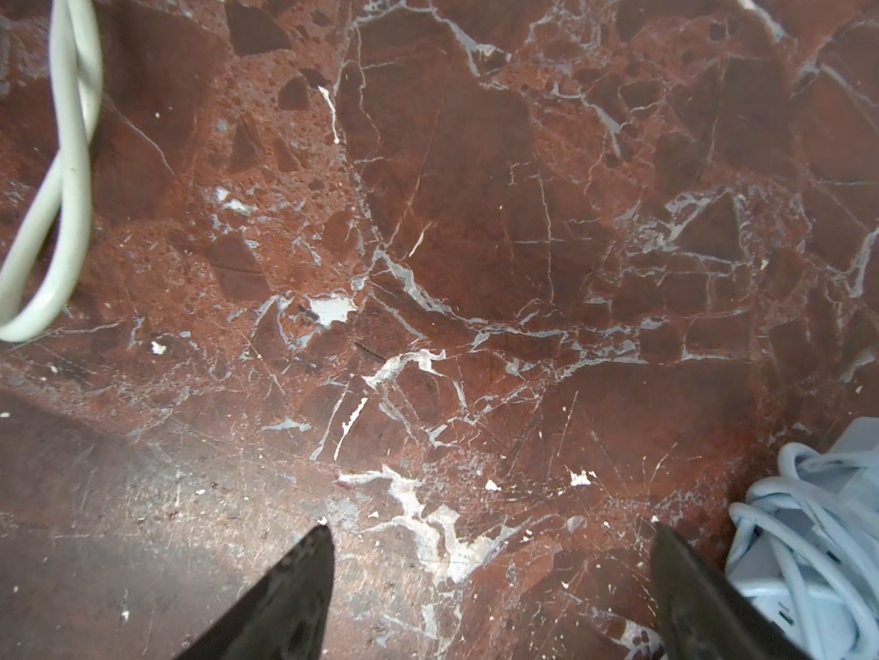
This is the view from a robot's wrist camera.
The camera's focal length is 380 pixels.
- Distance the end effector must still advance to draw level with the grey-blue power strip at pixel (836, 512)? No need to be exact.
- Close to 0.07 m.
- Relative to my fingertips, how far to the side is the grey-blue power strip at pixel (836, 512)? No need to be exact.
- Looks like 0.17 m right.
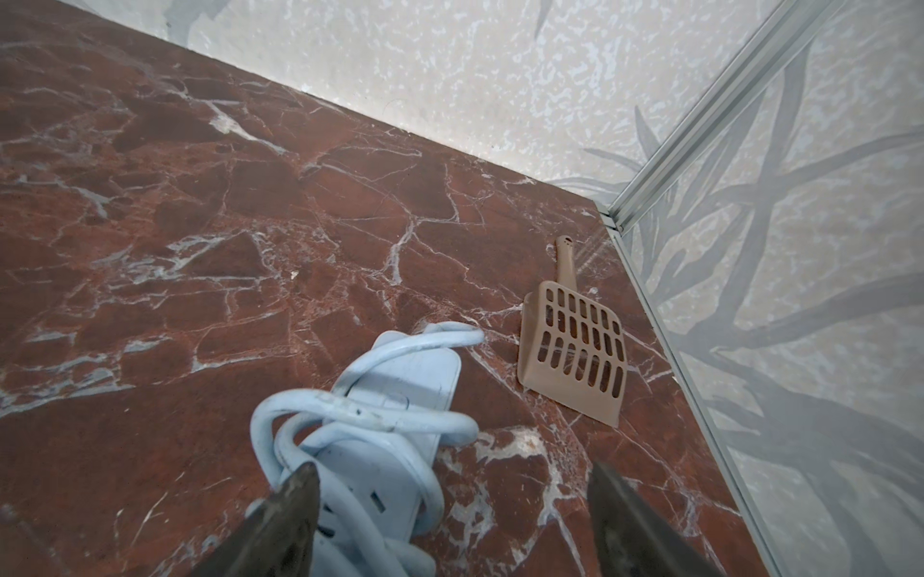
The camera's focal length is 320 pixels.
- Distance the end effector must still advance to draw level with the light blue power strip at pixel (394, 394)? No need to be exact.
- Close to 0.05 m.
- Relative to my fingertips, how far to the side is the tan slotted scoop at pixel (575, 349)? No need to be exact.
- Looks like 0.09 m right.
